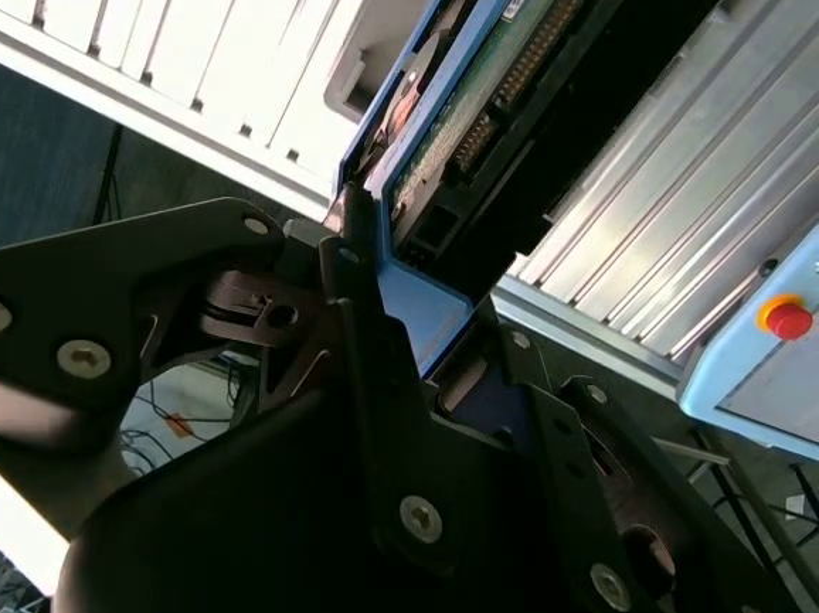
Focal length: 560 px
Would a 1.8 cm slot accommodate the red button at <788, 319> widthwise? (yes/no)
no
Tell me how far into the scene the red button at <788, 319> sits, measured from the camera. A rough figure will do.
17 in
